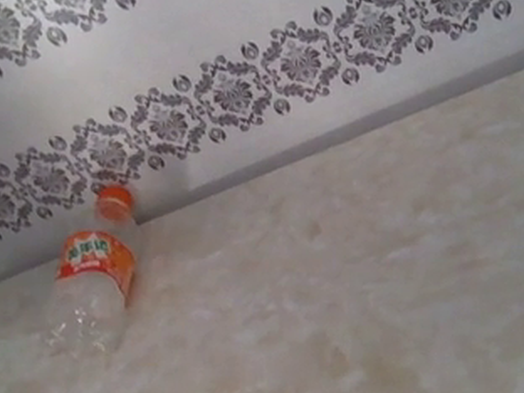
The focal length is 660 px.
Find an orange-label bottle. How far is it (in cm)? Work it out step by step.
Location: (98, 252)
Edges: (62, 250), (133, 270)
Span in pixels = √((133 - 62)² + (270 - 250)²) = 74 px
Actual span ≈ 5.6 cm
Distance = focal length · actual span / span in pixels = 660 · 5.6 / 74 = 49.9 cm
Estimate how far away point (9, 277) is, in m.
0.66
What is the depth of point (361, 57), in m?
0.50
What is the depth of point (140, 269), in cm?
55.6
